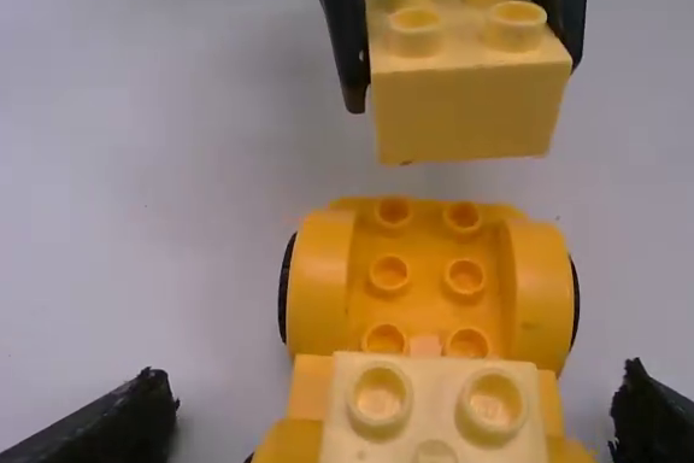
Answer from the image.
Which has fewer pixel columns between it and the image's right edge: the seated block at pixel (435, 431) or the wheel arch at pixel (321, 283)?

the seated block

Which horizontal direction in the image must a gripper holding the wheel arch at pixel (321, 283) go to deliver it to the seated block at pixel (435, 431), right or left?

right

